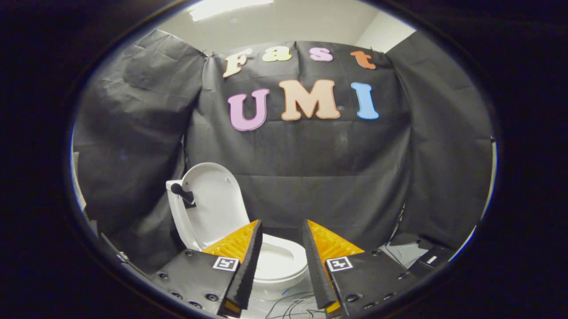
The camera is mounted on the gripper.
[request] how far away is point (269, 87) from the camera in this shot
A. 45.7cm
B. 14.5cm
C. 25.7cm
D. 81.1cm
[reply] D
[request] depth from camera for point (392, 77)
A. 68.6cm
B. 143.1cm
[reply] A
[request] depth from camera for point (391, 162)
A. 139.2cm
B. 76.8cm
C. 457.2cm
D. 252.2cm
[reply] B
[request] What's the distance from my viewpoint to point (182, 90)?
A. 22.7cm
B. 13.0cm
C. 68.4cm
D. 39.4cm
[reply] C
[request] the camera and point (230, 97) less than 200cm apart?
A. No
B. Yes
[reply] B
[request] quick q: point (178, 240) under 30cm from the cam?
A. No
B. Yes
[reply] A
